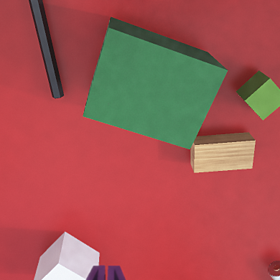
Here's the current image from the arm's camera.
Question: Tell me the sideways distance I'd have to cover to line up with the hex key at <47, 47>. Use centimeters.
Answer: 4.5 cm left

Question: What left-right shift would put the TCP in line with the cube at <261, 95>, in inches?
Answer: 3.9 in right

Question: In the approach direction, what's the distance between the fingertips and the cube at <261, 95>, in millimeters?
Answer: 155 mm

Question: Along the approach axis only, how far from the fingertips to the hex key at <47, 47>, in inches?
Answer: 6.6 in

